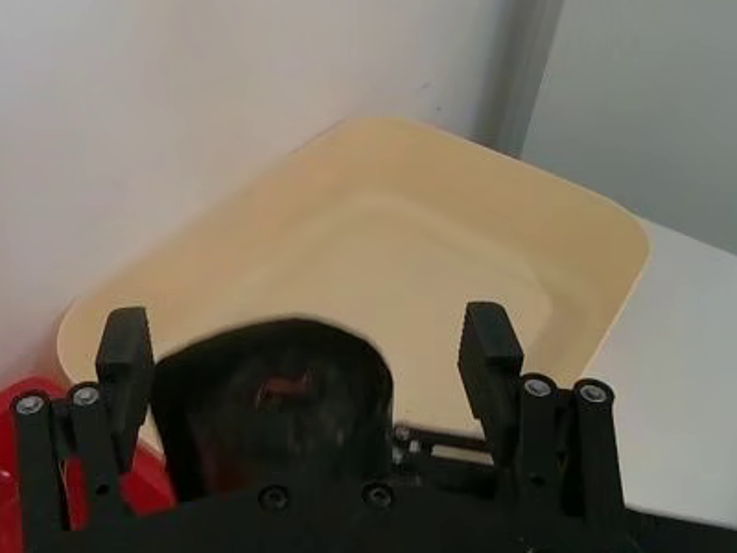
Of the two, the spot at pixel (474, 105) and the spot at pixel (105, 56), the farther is the spot at pixel (474, 105).
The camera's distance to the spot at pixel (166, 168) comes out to 17.4 inches.
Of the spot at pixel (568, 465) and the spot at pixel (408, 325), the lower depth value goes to the spot at pixel (568, 465).
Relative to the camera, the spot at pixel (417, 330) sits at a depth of 22.0 inches.
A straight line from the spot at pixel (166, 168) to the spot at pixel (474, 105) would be 20.2 inches long.
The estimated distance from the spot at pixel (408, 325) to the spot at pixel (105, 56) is 11.9 inches.
